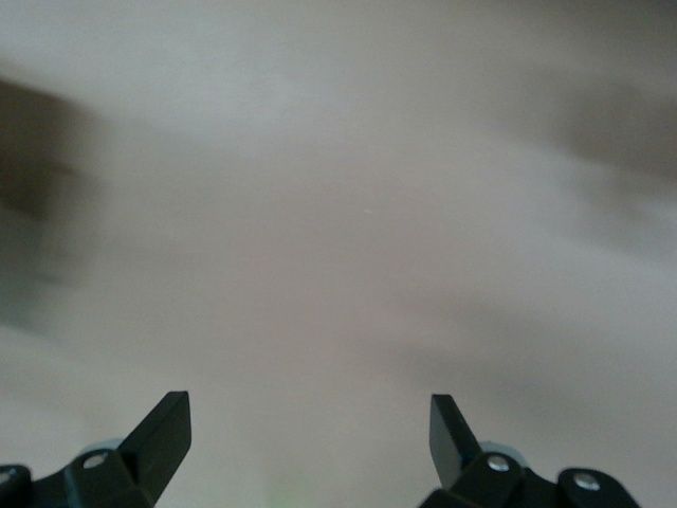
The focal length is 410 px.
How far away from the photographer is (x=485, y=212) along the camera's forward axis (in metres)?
0.537

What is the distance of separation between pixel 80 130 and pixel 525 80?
0.591 m

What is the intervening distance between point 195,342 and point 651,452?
0.680 meters

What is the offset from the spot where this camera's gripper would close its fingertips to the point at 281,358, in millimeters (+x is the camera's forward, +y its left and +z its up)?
(438, 76, -91)

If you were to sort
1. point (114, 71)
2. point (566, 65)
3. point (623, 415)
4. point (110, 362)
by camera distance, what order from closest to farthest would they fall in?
point (566, 65) < point (114, 71) < point (623, 415) < point (110, 362)

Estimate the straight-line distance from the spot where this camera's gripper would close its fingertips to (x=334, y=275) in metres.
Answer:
0.408

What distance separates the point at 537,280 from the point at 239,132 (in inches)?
17.56

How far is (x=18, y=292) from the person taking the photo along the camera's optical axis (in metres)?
0.616

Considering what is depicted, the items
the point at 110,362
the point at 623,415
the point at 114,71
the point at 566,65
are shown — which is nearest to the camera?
the point at 566,65

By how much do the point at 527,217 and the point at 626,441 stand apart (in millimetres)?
362

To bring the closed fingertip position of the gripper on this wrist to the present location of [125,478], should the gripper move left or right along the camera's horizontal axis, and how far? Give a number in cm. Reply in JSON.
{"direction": "left", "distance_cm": 4.7}

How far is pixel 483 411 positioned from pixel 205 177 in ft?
1.694

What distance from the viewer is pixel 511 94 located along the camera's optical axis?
506 millimetres

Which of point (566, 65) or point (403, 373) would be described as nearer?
point (566, 65)

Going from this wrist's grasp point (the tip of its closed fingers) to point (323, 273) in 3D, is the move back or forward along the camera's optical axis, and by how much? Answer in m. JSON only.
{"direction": "forward", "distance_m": 0.408}

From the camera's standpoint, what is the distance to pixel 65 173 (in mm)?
573

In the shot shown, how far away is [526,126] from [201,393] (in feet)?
1.946

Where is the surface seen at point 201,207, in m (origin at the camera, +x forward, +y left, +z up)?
(0.567, 0.194, 0.066)

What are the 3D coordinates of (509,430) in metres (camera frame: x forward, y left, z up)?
(0.595, -0.246, -0.255)

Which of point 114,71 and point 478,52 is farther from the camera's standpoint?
point 114,71

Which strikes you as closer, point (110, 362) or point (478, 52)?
point (478, 52)

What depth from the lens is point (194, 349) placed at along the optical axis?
61.1 centimetres

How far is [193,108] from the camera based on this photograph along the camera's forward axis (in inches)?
21.32

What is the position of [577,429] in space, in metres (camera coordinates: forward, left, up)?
(0.585, -0.340, -0.251)

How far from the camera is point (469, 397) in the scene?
1.934 ft

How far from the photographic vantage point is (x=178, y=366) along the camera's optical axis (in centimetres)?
61.9

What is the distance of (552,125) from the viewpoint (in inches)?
20.05
